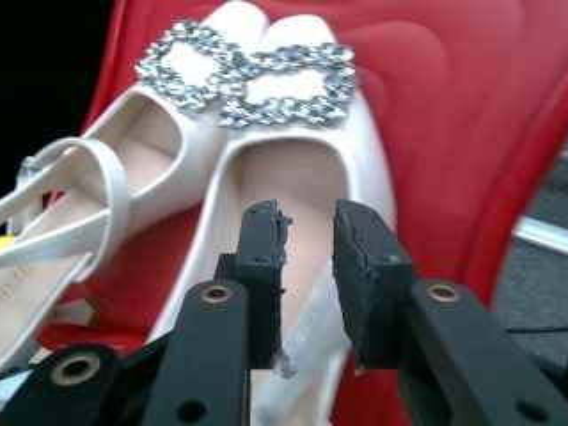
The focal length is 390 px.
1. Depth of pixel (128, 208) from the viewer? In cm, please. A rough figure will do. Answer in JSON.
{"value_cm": 17}
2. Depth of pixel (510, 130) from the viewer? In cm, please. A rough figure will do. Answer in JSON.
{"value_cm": 16}
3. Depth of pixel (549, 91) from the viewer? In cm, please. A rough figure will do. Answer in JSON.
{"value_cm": 15}
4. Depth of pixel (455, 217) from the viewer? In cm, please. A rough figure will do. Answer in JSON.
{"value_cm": 16}
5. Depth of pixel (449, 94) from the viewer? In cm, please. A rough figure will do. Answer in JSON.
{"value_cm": 17}
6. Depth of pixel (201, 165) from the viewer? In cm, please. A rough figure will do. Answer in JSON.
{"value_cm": 19}
